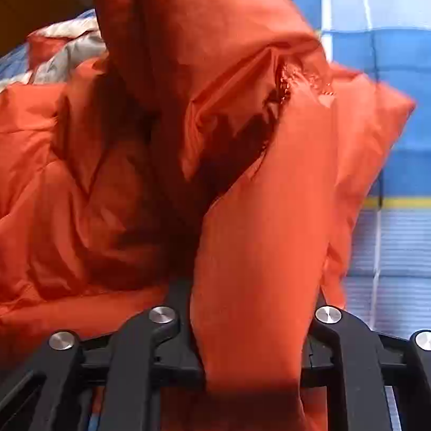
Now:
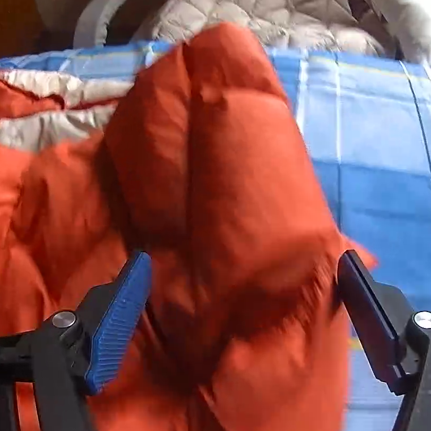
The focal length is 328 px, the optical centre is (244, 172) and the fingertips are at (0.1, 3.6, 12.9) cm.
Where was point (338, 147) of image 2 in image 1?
[368, 17]
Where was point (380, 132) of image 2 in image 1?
[409, 0]
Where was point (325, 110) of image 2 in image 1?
out of view
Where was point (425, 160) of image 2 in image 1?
out of view
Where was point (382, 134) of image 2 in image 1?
[411, 1]
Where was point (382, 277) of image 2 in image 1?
[430, 130]
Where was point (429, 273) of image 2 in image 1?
out of view
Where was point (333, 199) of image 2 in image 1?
[369, 64]
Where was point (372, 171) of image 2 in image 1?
[405, 33]
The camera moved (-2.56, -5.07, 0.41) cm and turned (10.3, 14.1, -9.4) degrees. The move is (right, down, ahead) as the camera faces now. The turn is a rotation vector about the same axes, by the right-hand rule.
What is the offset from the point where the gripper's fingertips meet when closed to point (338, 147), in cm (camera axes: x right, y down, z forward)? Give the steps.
In image 1: (368, 17)
Lens distortion: too large to triangulate
Depth by eye ≈ 28.7 cm
Right of the camera ≈ 8.5 cm
Down from the camera ≈ -2.3 cm
From the fingertips = (right, down, depth) − fingertips = (8.5, -2.3, 28.7) − (0.1, 3.6, 12.9) = (8.4, -5.9, 15.8) cm
Is that point where the fingertips would close? no
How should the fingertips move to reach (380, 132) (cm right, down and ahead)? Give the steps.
In image 1: (409, 0)
Lens distortion: too large to triangulate
Depth by eye ≈ 29.7 cm
Right of the camera ≈ 13.2 cm
Down from the camera ≈ -3.9 cm
From the fingertips = (right, down, depth) − fingertips = (13.2, -3.9, 29.7) − (0.1, 3.6, 12.9) = (13.1, -7.5, 16.8) cm
Is that point where the fingertips would close? no
